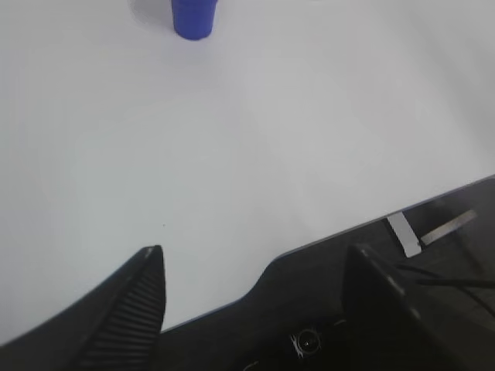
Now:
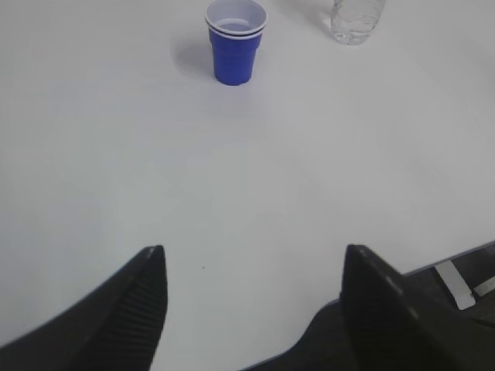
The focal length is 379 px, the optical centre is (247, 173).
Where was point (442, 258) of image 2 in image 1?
[391, 211]
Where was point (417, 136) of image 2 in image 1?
[376, 93]
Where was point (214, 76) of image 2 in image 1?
[174, 30]
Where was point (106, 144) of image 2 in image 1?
[62, 104]
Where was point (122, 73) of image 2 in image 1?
[75, 26]
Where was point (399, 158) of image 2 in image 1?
[358, 116]
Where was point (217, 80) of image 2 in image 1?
[178, 34]
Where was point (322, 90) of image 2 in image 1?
[285, 46]
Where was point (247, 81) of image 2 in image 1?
[208, 35]
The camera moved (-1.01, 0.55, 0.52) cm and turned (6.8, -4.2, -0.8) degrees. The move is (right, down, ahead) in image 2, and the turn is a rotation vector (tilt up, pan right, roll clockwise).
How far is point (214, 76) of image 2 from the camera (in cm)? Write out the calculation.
Same point in image 1: (174, 30)
Lens distortion: small
With the camera's turn undone = (174, 30) rotated by (-6.8, 4.2, 0.8) degrees = (206, 80)
Shift in x = 206 - 214 = -8 px, too small to triangulate
Depth ~ 51.0 cm
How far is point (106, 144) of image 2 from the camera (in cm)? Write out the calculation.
Same point in image 1: (62, 104)
Lens distortion: small
With the camera's turn undone = (62, 104) rotated by (-6.8, 4.2, 0.8) degrees = (98, 149)
Shift in x = 98 - 106 = -8 px, too small to triangulate
Depth ~ 43.0 cm
